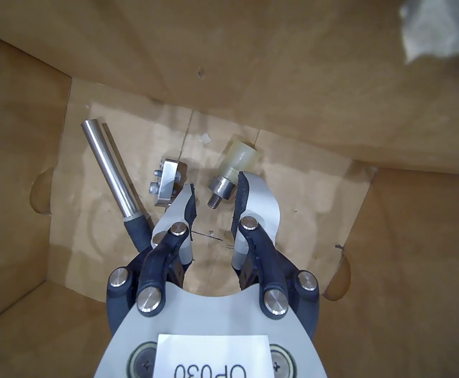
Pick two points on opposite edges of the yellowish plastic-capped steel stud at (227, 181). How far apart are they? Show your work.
Real span ≈ 6.2 cm
Edge pixels: (212, 208), (249, 144)
Span in pixels = √((249 − 212)² + (208 − 144)²) = 74 px
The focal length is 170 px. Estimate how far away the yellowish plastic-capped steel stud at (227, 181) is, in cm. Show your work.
Depth = focal length × real span ÷ span in pixels = 170 × 6.2 ÷ 74 = 14.2 cm
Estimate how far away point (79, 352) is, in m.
0.133
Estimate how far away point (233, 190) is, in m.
0.147
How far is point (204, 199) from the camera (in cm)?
15.9
